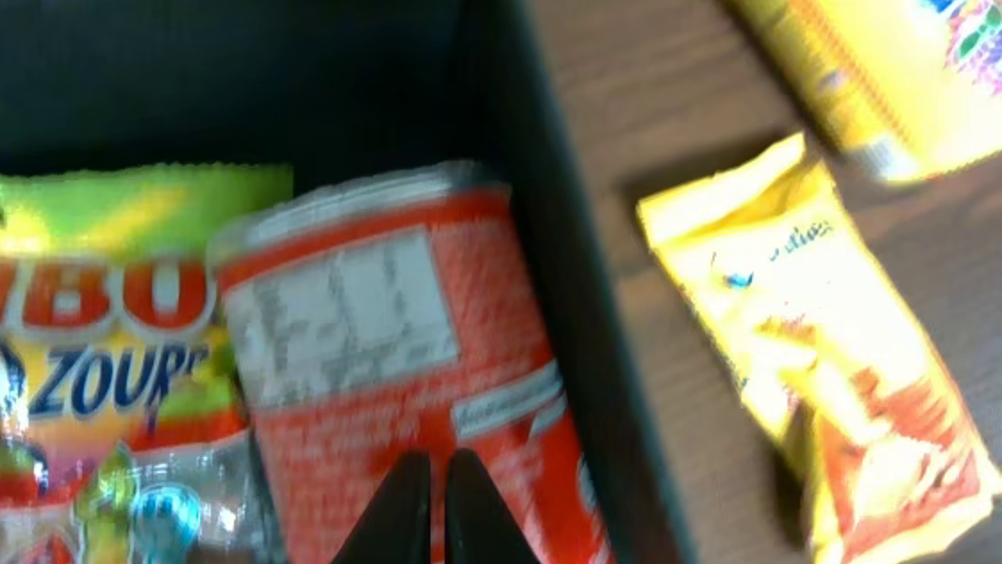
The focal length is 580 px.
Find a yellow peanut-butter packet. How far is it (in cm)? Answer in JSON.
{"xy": [774, 270], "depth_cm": 16.0}
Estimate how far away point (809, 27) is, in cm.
15.6
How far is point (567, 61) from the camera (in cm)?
18.3
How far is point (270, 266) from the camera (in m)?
0.103
